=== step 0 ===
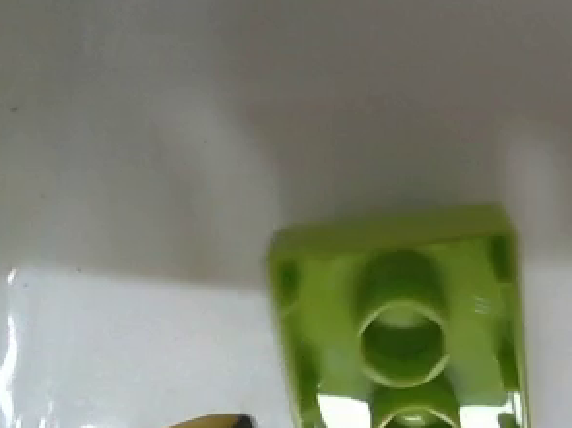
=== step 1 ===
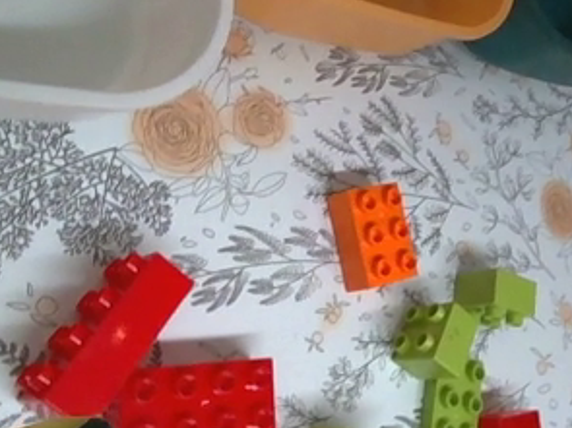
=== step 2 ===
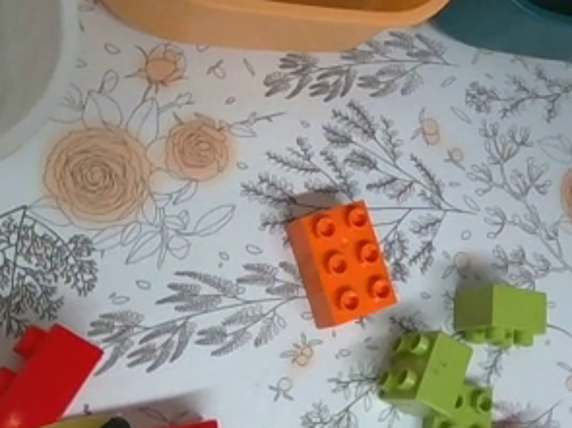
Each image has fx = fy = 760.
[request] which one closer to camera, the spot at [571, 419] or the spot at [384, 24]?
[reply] spot at [384, 24]
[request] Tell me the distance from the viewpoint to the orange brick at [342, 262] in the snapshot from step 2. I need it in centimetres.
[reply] 31.9
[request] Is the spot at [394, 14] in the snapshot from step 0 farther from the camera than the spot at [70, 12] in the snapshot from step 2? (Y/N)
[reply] N
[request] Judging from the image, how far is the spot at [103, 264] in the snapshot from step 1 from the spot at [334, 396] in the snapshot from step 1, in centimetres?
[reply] 12.1
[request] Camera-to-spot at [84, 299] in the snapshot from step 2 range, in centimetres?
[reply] 29.9
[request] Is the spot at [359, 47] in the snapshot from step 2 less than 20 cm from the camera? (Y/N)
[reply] N
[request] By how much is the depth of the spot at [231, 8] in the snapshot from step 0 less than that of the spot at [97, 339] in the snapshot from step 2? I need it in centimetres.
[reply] 19.8
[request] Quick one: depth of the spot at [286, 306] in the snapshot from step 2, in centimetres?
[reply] 32.8
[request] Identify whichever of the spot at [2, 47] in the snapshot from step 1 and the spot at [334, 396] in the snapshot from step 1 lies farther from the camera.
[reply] spot at [334, 396] in the snapshot from step 1
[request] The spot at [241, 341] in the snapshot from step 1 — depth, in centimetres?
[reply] 33.3
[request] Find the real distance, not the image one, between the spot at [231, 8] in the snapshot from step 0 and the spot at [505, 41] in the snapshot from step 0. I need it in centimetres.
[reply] 3.6
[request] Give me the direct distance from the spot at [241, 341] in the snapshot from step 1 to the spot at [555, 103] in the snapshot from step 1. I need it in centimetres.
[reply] 27.9
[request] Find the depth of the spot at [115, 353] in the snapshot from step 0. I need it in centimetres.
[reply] 11.9
